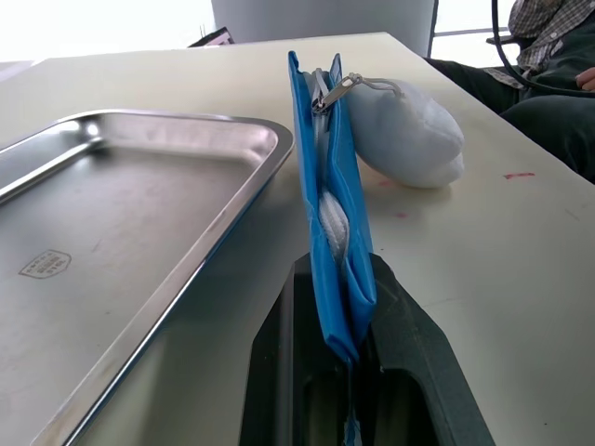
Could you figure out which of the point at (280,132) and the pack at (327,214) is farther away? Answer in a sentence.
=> Of the point at (280,132) and the pack at (327,214), the more remote from the camera is the point at (280,132).
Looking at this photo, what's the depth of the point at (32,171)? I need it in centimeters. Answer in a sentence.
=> The estimated depth of the point at (32,171) from the camera is 27.5 centimeters.
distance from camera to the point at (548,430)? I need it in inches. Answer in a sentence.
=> The point at (548,430) is at a depth of 4.6 inches.
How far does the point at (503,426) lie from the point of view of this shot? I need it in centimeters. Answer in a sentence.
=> The range from the camera to the point at (503,426) is 11.9 centimeters.
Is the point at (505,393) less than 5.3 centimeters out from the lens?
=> Nope.
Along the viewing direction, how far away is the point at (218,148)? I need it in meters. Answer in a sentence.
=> The point at (218,148) sits 0.284 meters from the camera.
